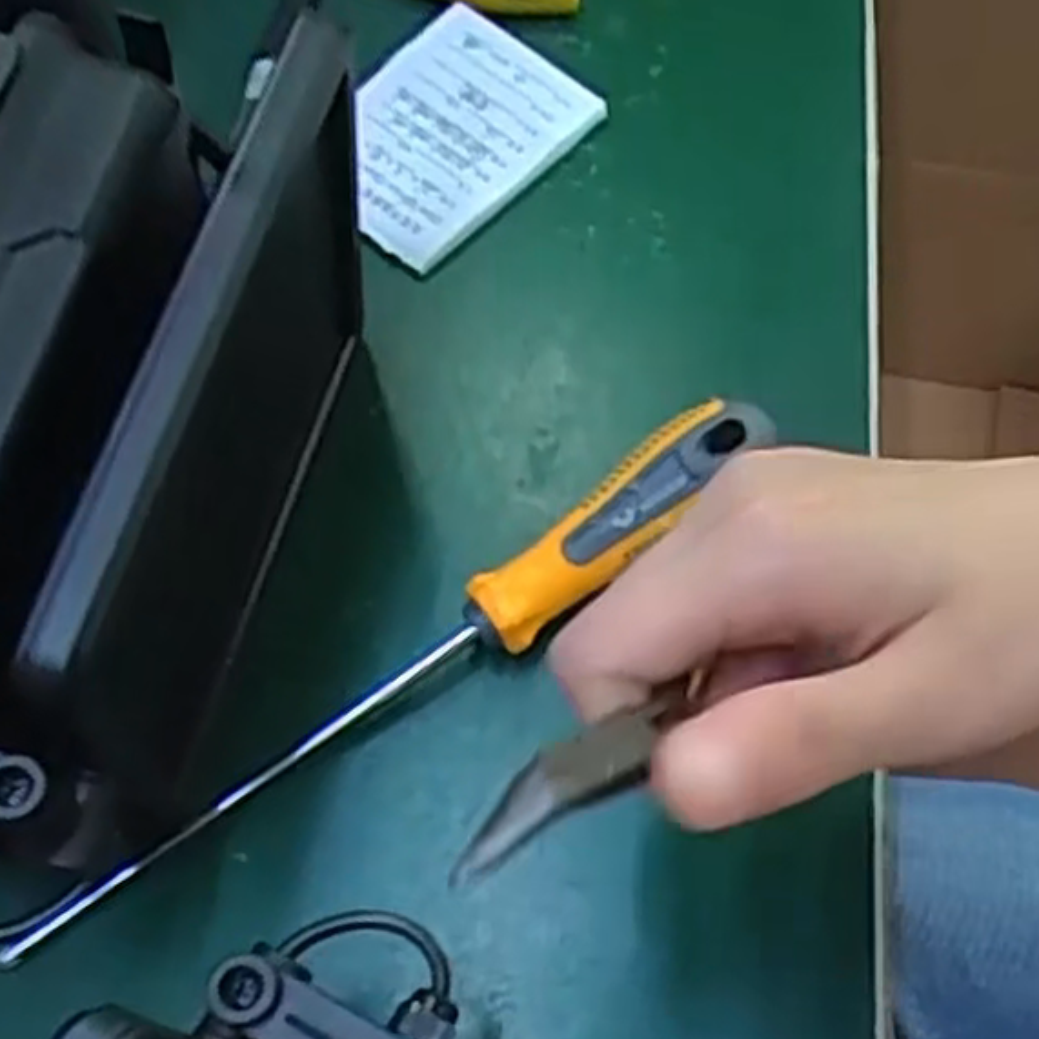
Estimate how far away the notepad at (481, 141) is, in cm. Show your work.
Edge pixels: (362, 236), (556, 65)
True size ≈ 8.4 cm
Size in pixels = √((556 - 362)² + (236 - 65)²) = 259 px
Focal length ≈ 1300 px
Distance from the camera = focal length · true size / size in pixels = 1300 · 8.4 / 259 = 42.2 cm
